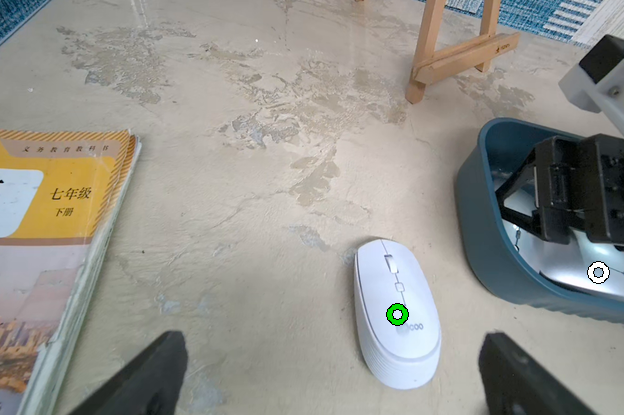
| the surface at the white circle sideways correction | 0.229 m to the right |
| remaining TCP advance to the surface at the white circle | 0.141 m |
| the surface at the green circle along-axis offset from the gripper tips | 0.085 m |
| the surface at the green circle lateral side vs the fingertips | Right |
